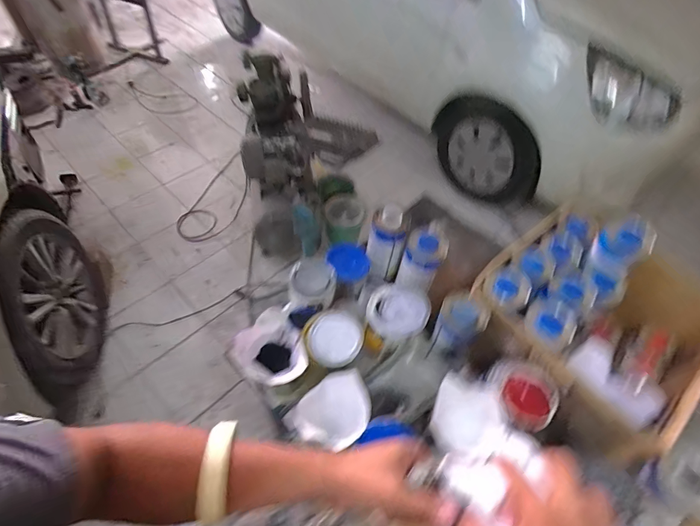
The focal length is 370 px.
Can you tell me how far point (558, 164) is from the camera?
6.202ft

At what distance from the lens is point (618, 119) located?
1710mm

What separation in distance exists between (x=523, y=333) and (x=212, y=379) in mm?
1286

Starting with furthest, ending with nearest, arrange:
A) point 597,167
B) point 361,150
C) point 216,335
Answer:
point 597,167 > point 216,335 > point 361,150

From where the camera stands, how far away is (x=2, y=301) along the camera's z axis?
1114mm

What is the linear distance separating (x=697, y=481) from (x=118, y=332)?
6.141 ft

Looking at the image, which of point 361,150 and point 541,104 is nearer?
point 361,150

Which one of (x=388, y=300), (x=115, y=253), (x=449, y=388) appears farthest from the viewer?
(x=115, y=253)

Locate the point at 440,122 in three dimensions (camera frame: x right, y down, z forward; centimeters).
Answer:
(56.0, -87.1, 231.9)

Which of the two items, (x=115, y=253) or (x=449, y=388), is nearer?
(x=449, y=388)

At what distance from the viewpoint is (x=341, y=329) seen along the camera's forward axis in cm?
69.6

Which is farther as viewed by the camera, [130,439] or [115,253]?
[115,253]

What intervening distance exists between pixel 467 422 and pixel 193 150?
259.5cm

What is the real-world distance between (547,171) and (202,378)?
6.356 ft

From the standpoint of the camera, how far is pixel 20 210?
1.29 meters

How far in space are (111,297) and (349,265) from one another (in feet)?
4.55

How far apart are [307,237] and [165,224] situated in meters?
1.26

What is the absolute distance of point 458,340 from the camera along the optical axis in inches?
27.87

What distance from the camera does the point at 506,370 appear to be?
688 mm

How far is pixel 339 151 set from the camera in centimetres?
108.6

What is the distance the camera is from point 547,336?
2.181ft

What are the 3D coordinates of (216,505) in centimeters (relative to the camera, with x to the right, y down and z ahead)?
(-13.0, 23.7, 36.4)

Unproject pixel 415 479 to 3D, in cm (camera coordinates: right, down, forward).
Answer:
(6.2, 20.6, 35.5)
